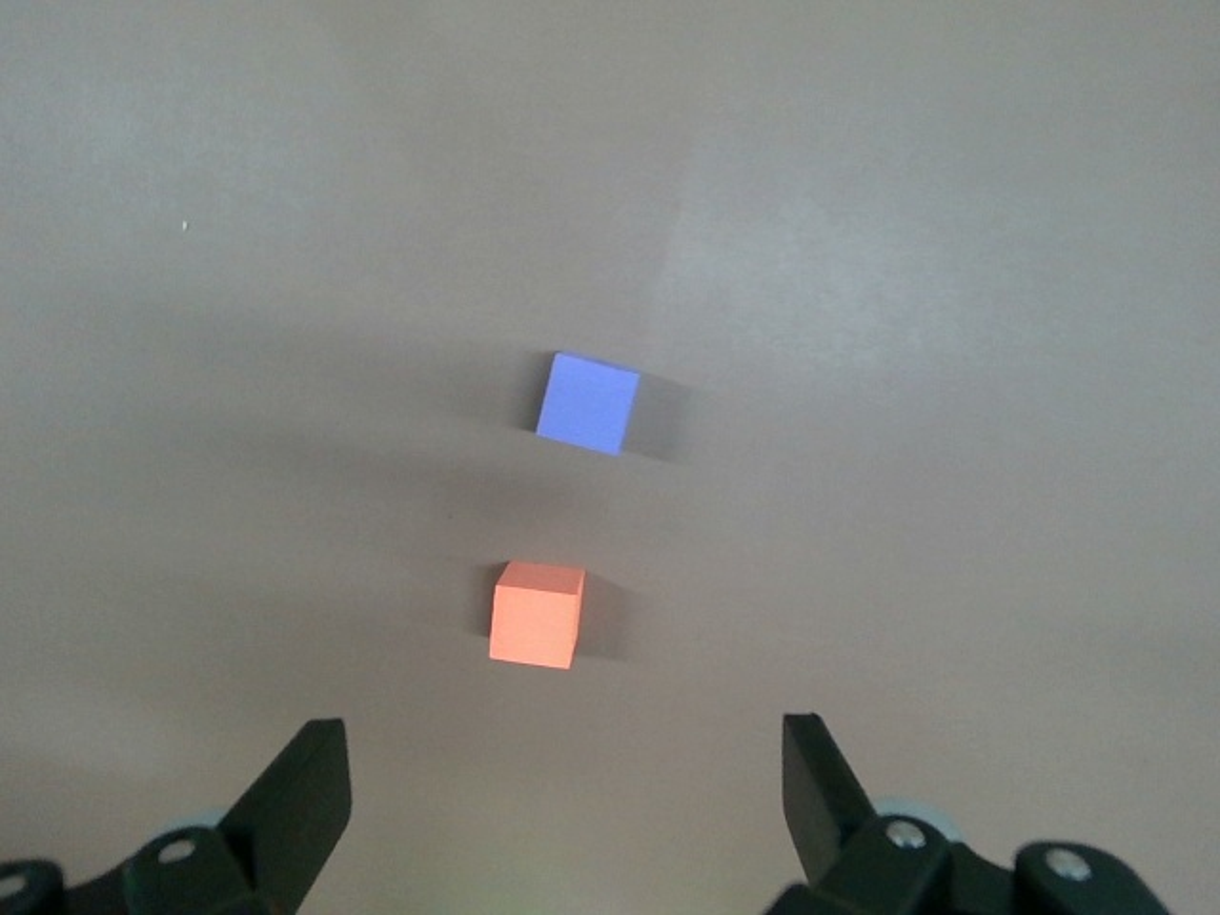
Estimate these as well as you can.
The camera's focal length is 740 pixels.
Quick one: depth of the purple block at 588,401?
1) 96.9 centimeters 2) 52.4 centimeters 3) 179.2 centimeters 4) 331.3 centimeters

2

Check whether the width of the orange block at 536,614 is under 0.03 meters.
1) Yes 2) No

2

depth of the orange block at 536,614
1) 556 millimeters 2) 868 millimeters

1

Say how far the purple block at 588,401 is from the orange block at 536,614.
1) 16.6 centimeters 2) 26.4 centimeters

1

